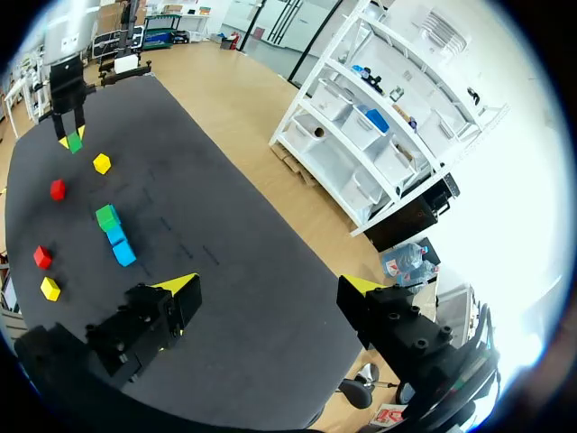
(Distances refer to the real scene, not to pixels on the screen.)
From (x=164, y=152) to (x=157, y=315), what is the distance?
439 millimetres

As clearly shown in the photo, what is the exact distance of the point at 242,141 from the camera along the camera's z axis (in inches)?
62.32

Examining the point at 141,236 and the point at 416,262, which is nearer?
the point at 141,236

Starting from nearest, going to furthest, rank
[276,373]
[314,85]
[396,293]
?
[396,293] < [276,373] < [314,85]

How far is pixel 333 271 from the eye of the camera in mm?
1318

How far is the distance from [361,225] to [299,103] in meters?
1.105

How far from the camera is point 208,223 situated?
0.360 m

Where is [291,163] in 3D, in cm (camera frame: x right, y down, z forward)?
(13.0, -40.5, 162.2)

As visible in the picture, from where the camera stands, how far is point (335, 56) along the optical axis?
3.718ft

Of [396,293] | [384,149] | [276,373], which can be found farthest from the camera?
[384,149]

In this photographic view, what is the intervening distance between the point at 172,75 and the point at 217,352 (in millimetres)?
2805

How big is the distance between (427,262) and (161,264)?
195.4cm

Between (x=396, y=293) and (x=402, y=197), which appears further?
(x=402, y=197)

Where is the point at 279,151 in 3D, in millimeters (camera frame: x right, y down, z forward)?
(29, -530, 1651)

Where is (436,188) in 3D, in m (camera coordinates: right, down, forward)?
(1.329, -0.178, 1.162)

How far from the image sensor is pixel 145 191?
32.5 cm

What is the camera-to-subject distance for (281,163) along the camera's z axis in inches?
64.13

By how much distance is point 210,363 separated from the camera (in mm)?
229

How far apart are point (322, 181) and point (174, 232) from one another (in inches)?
54.28

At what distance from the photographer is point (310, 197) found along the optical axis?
1574 mm

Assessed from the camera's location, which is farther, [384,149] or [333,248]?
[333,248]

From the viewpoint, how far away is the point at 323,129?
129.0 centimetres

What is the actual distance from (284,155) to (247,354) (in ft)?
5.134
